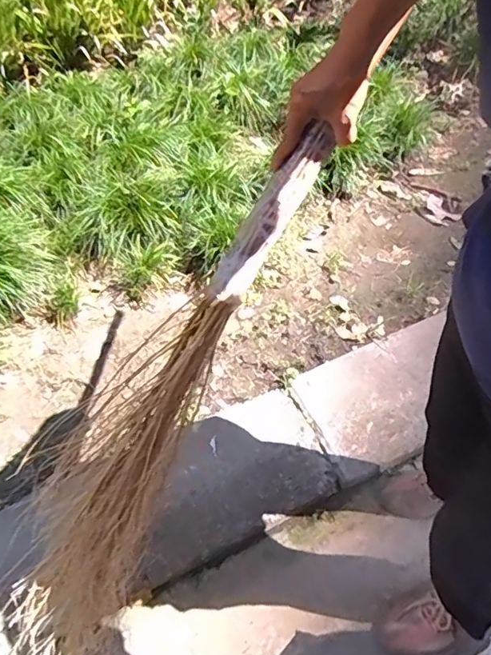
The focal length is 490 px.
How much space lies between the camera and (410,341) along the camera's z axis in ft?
4.820

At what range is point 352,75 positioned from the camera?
0.526 metres

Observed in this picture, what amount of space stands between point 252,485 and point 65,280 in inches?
39.84

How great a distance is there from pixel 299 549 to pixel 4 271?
1192 millimetres

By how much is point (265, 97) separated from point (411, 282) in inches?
48.56

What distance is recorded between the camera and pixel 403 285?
163.5 centimetres

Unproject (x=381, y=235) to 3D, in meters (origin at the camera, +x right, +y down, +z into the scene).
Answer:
(0.500, -0.339, 1.799)

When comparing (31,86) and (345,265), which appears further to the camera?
(31,86)

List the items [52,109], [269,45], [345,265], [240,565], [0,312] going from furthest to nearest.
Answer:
1. [269,45]
2. [52,109]
3. [345,265]
4. [0,312]
5. [240,565]

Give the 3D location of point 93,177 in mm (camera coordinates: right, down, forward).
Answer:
(-601, -593, 1904)

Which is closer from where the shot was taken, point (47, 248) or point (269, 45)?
point (47, 248)

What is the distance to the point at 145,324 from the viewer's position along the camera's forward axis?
5.417 ft

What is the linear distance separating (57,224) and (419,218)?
137.6 cm

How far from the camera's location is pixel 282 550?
3.927ft

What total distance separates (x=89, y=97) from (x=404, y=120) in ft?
4.946

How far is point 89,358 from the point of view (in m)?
1.568

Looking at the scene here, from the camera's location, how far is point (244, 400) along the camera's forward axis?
1.415m

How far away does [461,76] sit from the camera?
90.59 inches

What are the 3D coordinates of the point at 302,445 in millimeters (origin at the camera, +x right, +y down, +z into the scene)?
(147, 305, 1284)

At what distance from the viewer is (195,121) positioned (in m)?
2.127

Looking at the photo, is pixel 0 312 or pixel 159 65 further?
pixel 159 65

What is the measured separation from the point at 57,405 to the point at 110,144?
1.209m

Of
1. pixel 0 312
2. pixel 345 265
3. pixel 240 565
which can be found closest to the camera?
pixel 240 565
